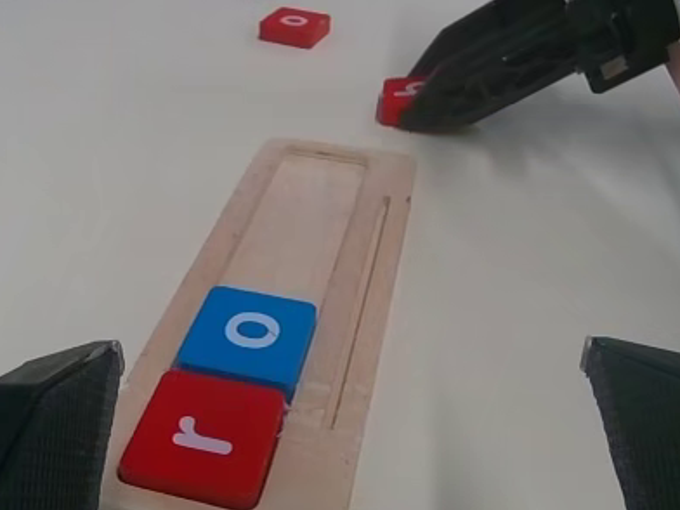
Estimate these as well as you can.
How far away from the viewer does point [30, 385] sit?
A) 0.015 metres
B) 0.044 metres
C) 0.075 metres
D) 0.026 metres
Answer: C
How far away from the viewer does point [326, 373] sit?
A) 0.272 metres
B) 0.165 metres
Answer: B
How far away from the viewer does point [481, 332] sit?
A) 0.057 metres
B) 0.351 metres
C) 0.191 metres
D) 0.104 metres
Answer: C
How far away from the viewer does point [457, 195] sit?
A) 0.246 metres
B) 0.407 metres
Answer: A
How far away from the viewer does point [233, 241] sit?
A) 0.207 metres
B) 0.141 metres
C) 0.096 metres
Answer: A
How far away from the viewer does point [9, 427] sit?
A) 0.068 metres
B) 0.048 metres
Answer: A
